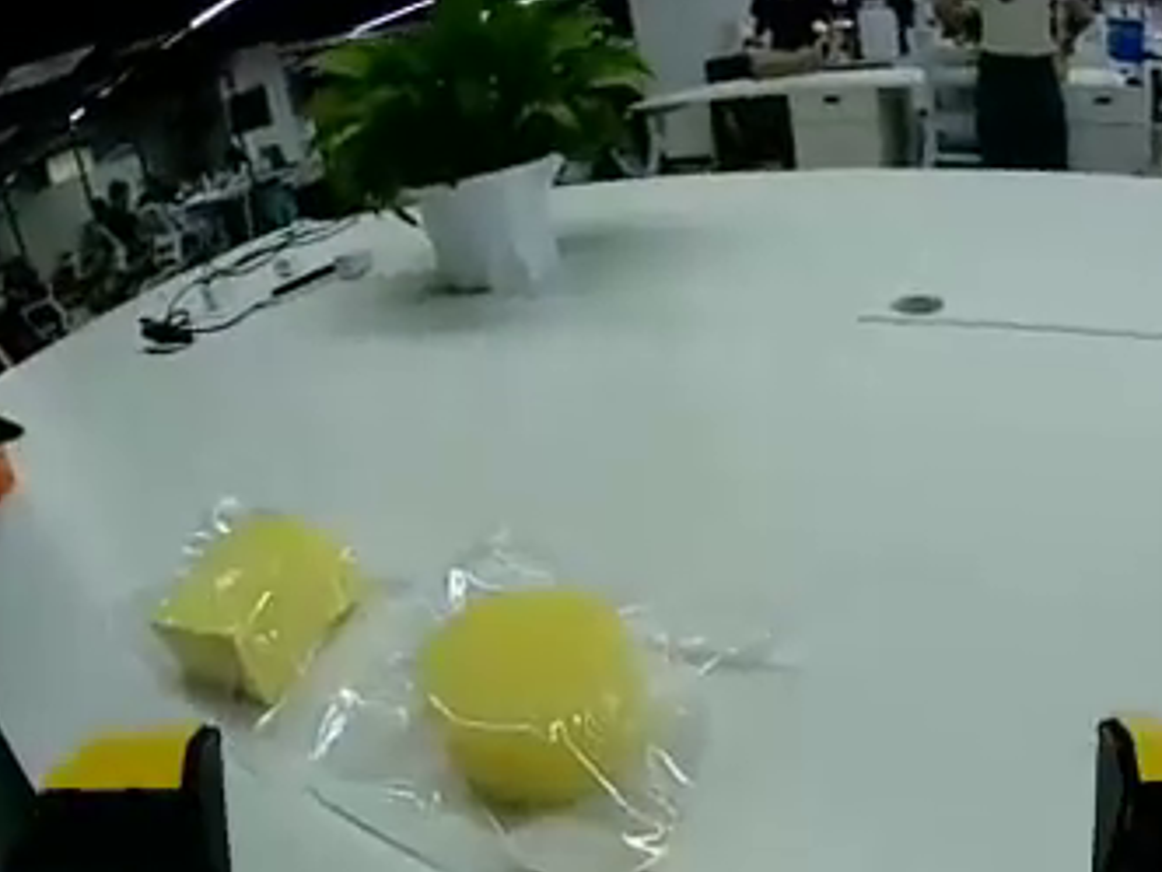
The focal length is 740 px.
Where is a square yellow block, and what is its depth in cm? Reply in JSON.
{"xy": [271, 590], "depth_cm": 30.2}
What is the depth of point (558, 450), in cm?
44.5
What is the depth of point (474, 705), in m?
0.222
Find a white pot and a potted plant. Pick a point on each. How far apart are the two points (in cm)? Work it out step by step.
White pot: at (488, 222), depth ≈ 72.9 cm
Potted plant: at (456, 117), depth ≈ 66.6 cm
Offset in the image plane ≈ 9.7 cm
Depth offset = 72.9 - 66.6 = 6.3 cm
Distance = √(offset in the image plane² + depth offset²) = √(9.7² + 6.3²) = 11.6 cm
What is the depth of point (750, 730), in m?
0.243
